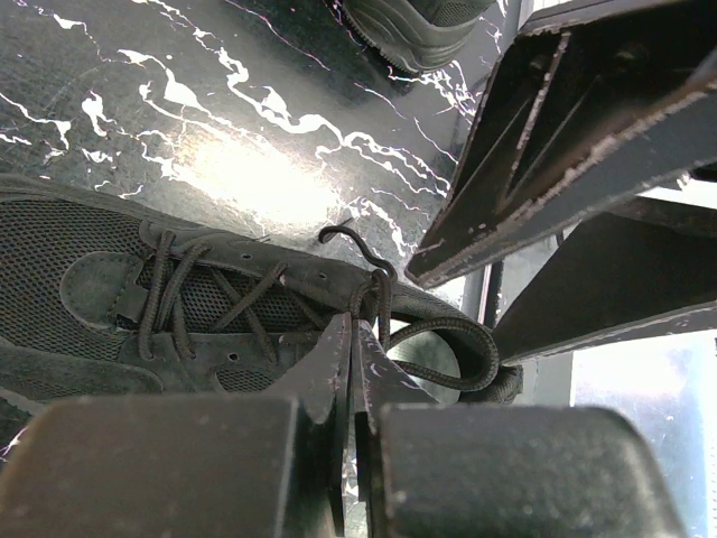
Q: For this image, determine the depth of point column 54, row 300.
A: About 5.9 in.
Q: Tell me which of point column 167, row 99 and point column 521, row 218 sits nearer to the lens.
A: Point column 521, row 218.
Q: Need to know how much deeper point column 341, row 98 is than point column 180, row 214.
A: About 3.1 in.
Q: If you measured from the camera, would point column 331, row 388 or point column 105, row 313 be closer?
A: Point column 331, row 388.
